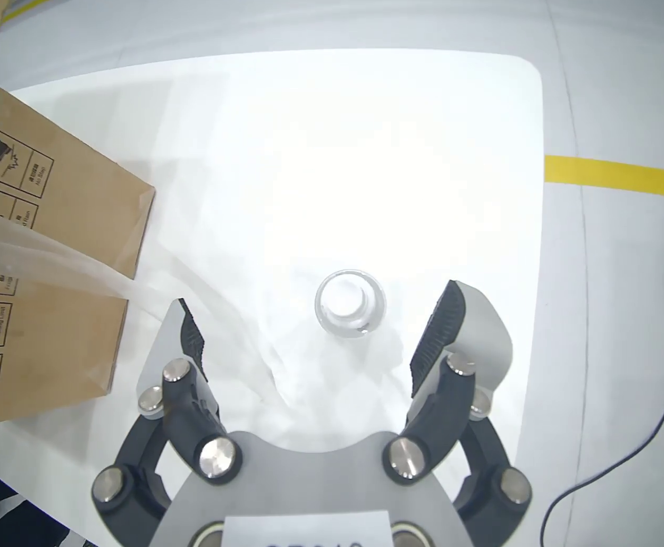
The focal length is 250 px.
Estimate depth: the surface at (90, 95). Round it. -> Roughly 0.32 metres from the viewpoint.
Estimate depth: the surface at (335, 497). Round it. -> Roughly 0.05 metres from the viewpoint.
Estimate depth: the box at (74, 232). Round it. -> Roughly 0.20 metres from the viewpoint.
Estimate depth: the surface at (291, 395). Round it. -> Roughly 0.23 metres from the viewpoint.
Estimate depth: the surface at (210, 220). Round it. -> Roughly 0.26 metres from the viewpoint.
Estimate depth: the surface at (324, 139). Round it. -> Roughly 0.26 metres from the viewpoint.
